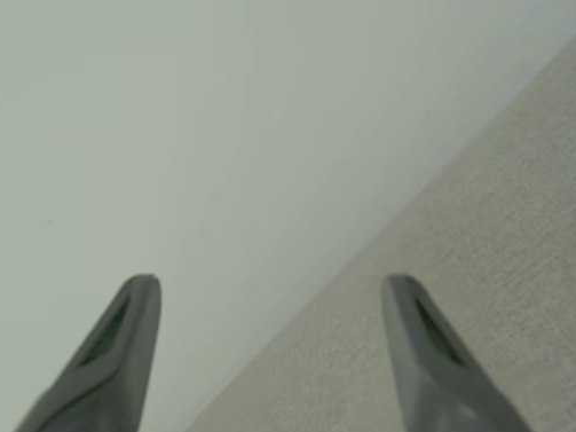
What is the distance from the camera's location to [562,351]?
24.4 centimetres

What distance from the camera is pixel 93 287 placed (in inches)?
29.21

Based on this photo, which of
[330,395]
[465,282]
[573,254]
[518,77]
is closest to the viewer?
[573,254]

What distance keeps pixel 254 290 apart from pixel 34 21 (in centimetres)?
40.2

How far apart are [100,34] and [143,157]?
13.9cm

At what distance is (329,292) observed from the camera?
19.57 inches

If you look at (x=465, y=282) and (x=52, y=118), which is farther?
(x=52, y=118)

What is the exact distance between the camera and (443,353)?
88mm

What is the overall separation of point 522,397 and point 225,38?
1.545 feet

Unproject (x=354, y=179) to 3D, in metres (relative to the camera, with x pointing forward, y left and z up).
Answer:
(0.658, -0.076, 0.042)

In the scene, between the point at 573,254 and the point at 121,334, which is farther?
the point at 573,254

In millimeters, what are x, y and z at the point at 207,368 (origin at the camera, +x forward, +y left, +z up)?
(796, 117, -222)

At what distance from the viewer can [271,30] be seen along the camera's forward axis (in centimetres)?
59.2

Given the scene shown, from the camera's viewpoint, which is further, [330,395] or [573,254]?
[330,395]

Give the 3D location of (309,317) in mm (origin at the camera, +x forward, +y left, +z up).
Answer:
(495, -19, -91)

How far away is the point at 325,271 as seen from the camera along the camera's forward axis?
2.340 feet

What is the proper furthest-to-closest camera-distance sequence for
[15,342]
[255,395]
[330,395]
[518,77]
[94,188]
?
[15,342]
[94,188]
[518,77]
[255,395]
[330,395]

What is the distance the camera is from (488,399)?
0.256 ft

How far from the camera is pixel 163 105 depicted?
0.630 metres

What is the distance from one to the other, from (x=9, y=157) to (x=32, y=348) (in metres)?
0.300

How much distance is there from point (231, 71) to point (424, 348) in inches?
21.95

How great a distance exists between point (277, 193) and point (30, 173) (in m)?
0.302

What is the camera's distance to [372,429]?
1.032 feet
